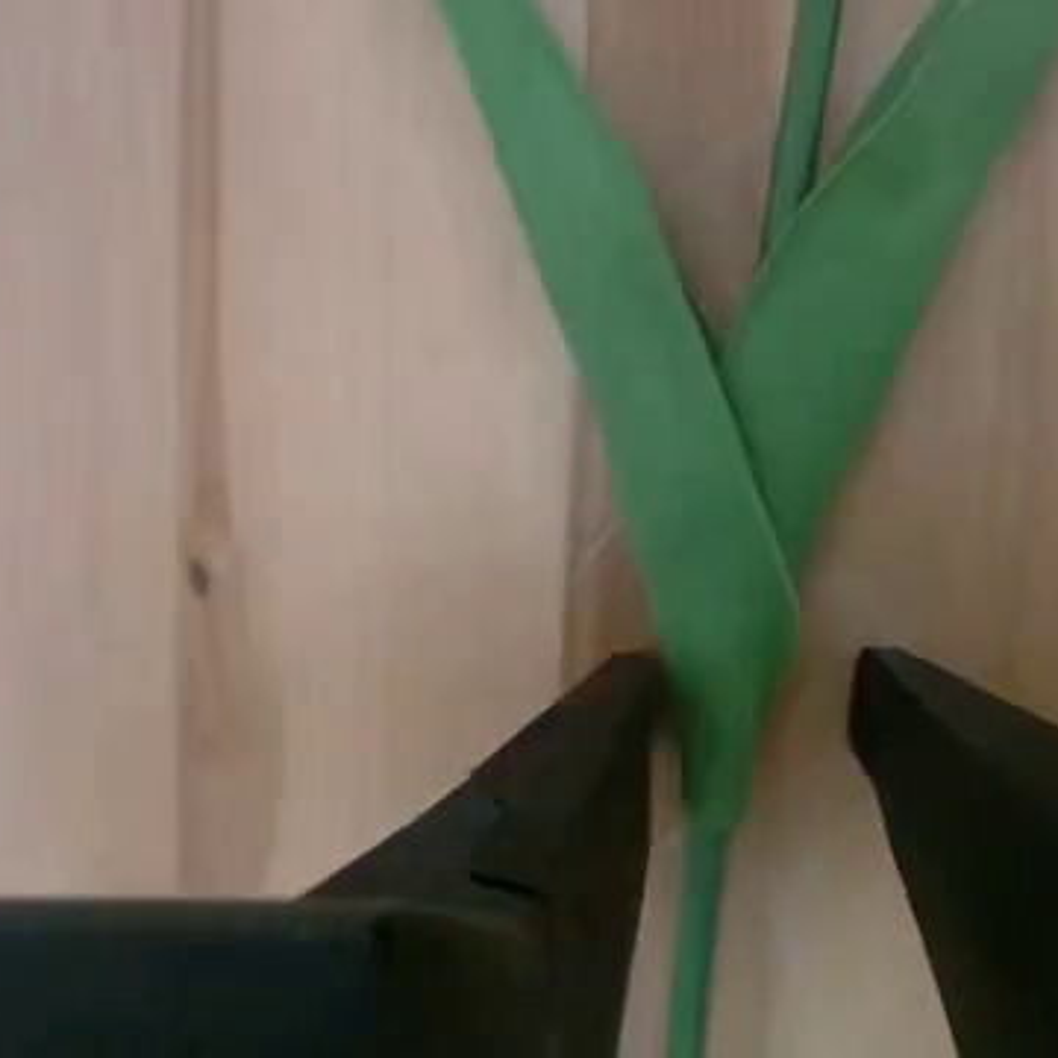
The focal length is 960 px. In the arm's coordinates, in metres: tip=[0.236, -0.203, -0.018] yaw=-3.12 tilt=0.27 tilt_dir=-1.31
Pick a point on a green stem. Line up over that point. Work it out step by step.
Green stem: pixel (706, 839)
Spot straight below the gripper: (754, 704)
Offset right in the image ≈ -0.005 m
Offset up in the image ≈ -0.014 m
Image right, in the arm's axes = (cos(yaw), sin(yaw)) = (cos(-3.12), sin(-3.12)) = (-1.000, -0.022)
Image up, in the arm's axes = (-sin(yaw), cos(yaw)) = (0.022, -1.000)
Move = offset right * image right + offset up * image up = -0.005 * (-1.000, -0.022) + (-0.014) * (0.022, -1.000) = (0.005, 0.014) m
Goal = tip + move = (0.236, -0.203) + (0.005, 0.014) = (0.241, -0.189) m
Distance to move = sqrt(0.005^2 + 0.014^2) = 0.015 m
Lined up before the move (within 0.02 m)? 0.015 < 0.02, so yes
